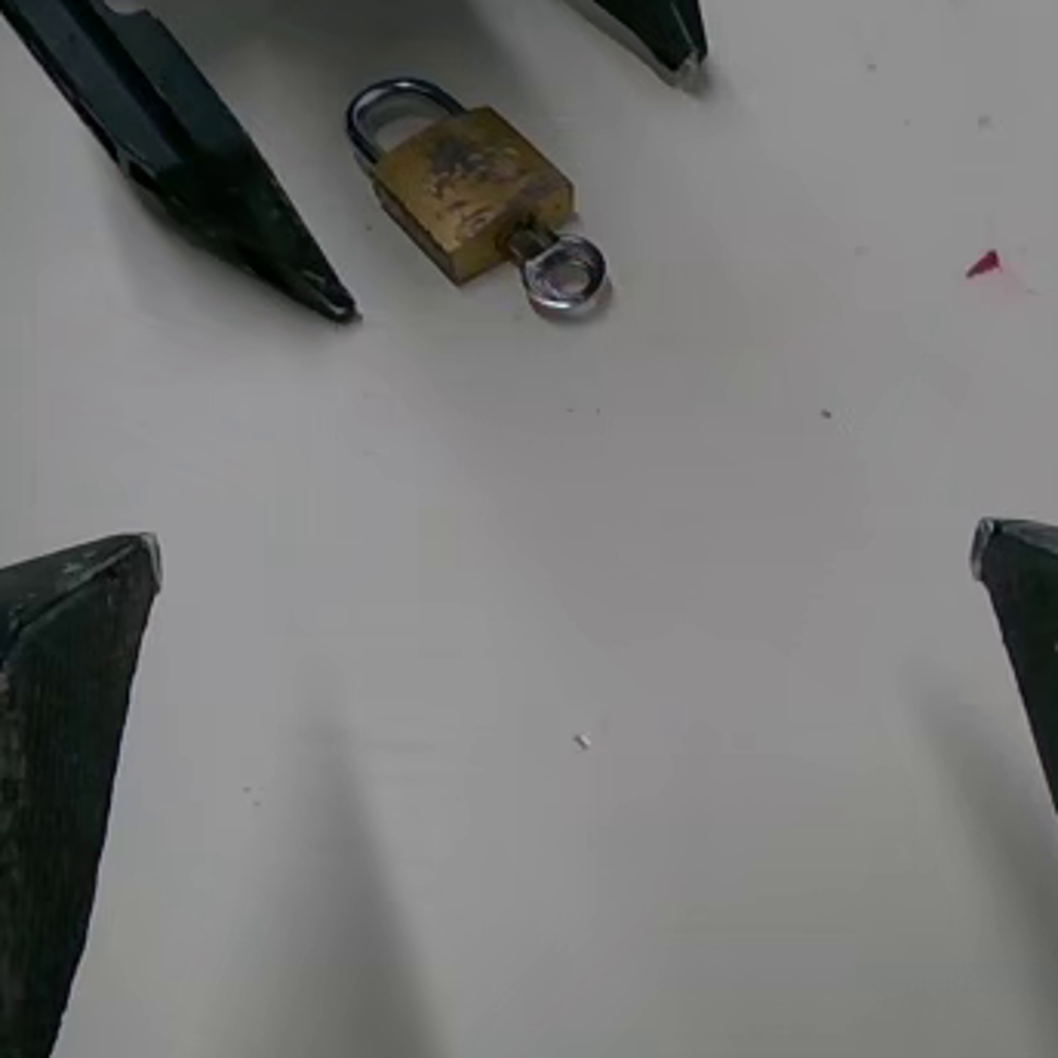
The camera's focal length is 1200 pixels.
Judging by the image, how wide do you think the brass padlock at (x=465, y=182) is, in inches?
0.9 in
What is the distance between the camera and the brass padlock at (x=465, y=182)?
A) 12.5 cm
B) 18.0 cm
B
